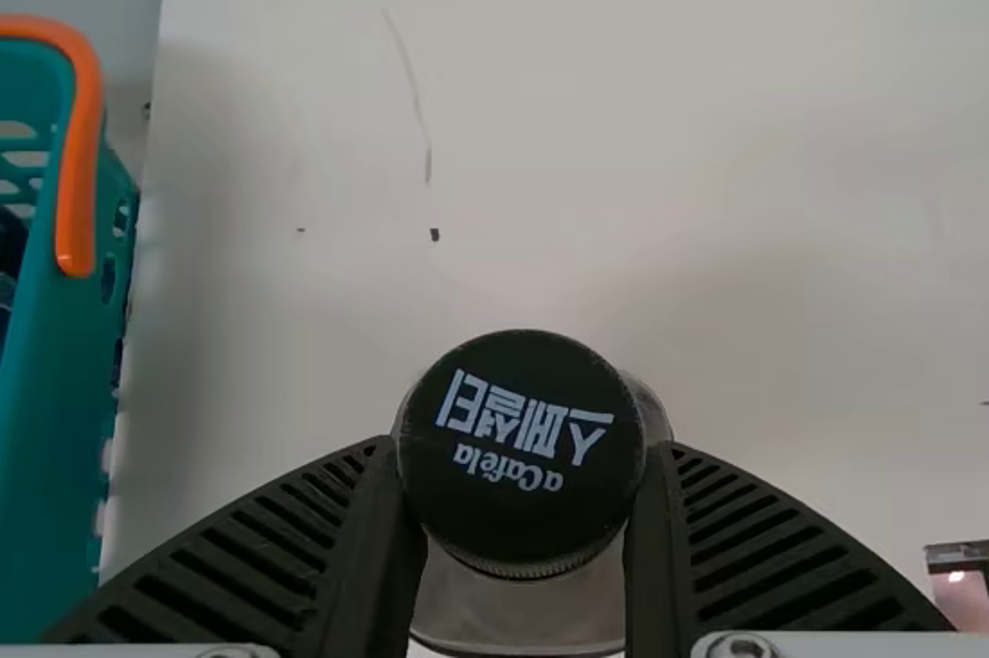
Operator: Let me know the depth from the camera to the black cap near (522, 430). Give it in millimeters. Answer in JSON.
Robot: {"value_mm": 111}
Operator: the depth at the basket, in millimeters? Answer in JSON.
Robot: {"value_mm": 234}
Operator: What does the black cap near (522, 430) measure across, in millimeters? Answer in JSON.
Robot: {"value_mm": 38}
